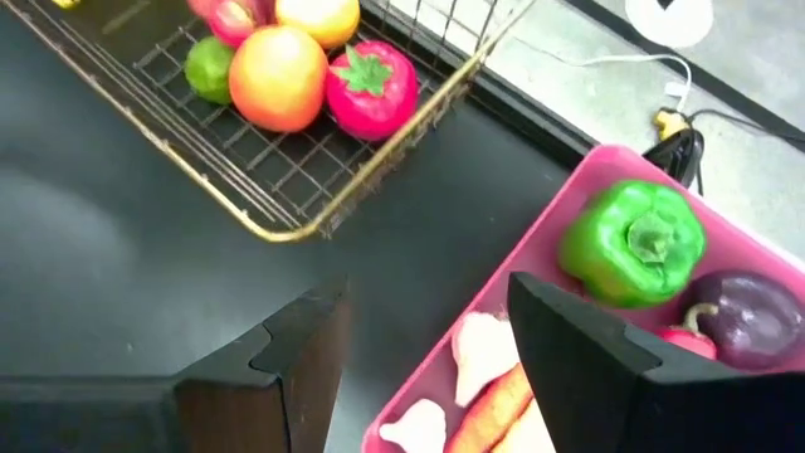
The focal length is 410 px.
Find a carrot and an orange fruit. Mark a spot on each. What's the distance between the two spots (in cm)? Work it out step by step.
Carrot: pixel (491, 413), depth ≈ 25.9 cm
Orange fruit: pixel (278, 78), depth ≈ 27.9 cm
Offset across the image ≈ 26.1 cm
Depth offset = 27.9 - 25.9 = 2.0 cm
Total distance = √(offset across the image² + depth offset²) = √(26.1² + 2.0²) = 26.2 cm
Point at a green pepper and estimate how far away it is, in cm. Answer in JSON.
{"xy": [632, 243], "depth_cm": 24.1}
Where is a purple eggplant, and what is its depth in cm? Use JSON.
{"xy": [745, 318], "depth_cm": 24.6}
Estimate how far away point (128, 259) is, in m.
0.306
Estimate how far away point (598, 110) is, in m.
1.345
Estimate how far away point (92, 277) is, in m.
0.301
